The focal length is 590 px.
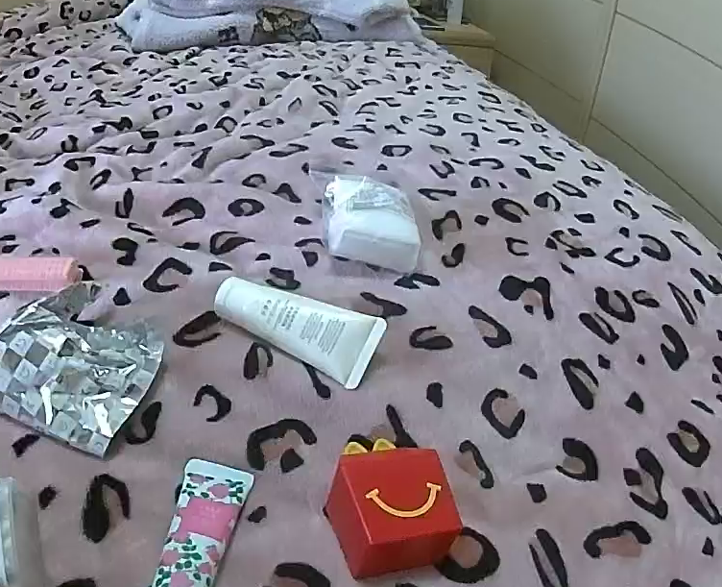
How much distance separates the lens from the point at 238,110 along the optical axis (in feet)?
2.234

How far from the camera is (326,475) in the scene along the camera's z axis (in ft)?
1.011

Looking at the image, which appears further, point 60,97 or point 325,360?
point 60,97

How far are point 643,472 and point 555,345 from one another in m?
0.104

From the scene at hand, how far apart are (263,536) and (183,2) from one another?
3.152 feet

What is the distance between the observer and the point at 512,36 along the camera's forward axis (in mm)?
1639

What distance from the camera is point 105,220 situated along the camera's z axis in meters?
0.457

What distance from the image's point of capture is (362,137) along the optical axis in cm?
62.6

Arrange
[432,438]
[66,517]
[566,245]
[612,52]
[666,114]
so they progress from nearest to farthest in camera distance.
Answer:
1. [66,517]
2. [432,438]
3. [566,245]
4. [666,114]
5. [612,52]

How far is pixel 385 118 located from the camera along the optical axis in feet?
2.271

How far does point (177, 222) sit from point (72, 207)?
9.6cm

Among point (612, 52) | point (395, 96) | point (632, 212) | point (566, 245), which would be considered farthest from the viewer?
point (612, 52)

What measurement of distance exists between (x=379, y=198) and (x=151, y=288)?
17.6 centimetres

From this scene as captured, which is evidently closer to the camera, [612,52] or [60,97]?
[60,97]

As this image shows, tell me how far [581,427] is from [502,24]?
1.635 meters

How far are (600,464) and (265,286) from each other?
9.70 inches

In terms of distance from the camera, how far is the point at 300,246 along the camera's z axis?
44.7 cm

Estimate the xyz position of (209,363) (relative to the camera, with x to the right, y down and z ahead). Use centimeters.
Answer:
(-9.1, 4.1, 34.7)

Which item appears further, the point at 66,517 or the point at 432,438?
the point at 432,438

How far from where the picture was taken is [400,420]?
0.332 meters

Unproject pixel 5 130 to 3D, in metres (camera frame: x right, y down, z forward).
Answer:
(-0.448, -0.249, 0.666)

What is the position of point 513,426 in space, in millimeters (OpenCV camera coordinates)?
(94, 77, 348)

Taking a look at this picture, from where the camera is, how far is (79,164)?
0.549 metres
